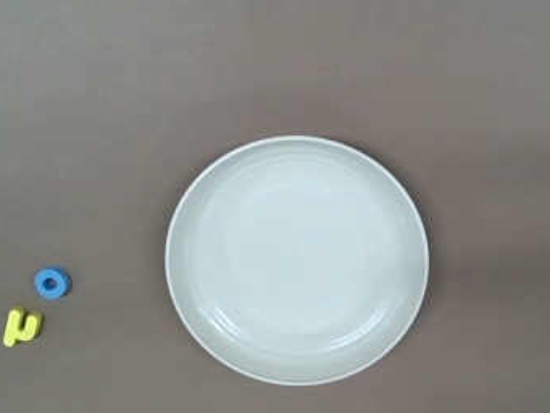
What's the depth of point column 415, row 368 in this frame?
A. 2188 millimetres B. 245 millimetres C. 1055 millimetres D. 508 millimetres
D
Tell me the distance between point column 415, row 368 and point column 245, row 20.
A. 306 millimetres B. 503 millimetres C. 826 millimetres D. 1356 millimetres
A
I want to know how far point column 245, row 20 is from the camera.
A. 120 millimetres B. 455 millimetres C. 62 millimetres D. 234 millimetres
B
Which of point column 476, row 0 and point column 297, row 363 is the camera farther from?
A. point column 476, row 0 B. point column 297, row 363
B
